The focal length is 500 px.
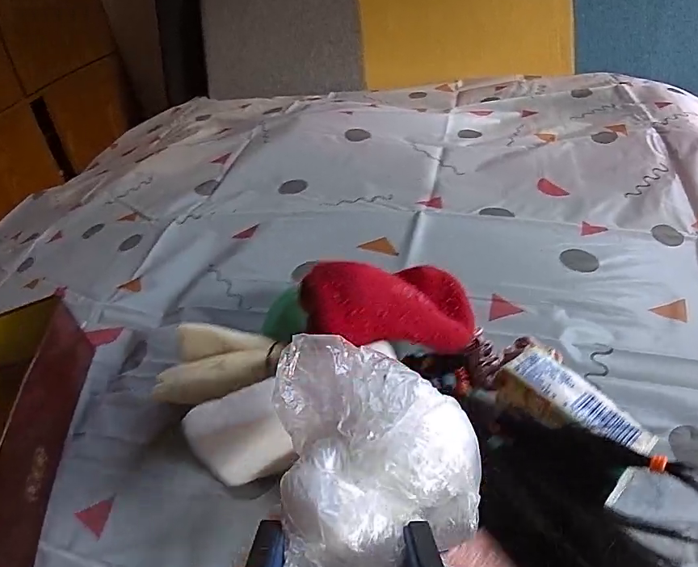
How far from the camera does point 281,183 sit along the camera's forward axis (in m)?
0.532

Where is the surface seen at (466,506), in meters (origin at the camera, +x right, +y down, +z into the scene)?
(0.031, 0.057, 0.118)

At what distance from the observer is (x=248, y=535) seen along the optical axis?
21.2 centimetres

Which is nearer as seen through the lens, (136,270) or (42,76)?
(136,270)

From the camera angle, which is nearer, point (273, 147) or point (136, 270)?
point (136, 270)

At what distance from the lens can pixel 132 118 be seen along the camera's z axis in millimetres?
1430

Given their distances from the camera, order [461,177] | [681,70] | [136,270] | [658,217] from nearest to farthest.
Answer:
[658,217]
[136,270]
[461,177]
[681,70]

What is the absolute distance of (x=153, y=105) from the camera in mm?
1451

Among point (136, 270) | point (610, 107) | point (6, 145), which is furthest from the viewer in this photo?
point (6, 145)

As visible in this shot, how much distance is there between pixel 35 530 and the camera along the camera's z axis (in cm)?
21.4

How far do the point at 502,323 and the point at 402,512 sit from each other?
0.217 metres

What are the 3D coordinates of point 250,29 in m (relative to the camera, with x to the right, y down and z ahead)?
(-0.197, -0.551, 0.944)

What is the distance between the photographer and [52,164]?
3.894 ft

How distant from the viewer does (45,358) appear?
275 mm

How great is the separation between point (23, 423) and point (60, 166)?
1.243 m

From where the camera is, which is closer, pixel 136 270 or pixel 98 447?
pixel 98 447

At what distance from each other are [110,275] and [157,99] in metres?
1.222

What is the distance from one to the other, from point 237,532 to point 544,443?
0.150 m

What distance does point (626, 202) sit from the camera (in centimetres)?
40.5

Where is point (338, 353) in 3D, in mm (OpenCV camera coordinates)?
(-3, 20, 140)

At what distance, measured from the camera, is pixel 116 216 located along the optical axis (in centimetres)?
54.8

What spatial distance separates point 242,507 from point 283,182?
1.249 ft

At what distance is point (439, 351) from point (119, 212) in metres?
0.459
